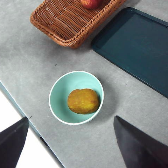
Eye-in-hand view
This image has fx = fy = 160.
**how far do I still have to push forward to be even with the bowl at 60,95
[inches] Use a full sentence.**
The remaining forward travel before the fingers are even with the bowl at 60,95 is 9.3 inches.

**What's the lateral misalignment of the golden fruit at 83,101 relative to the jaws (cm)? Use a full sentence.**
The side-to-side move that centers the gripper on the golden fruit at 83,101 is 2.5 centimeters right.

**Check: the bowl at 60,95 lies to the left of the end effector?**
Yes

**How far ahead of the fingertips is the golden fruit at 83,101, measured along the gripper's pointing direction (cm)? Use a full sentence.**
The approach depth from the fingertips to the golden fruit at 83,101 is about 19.5 centimeters.

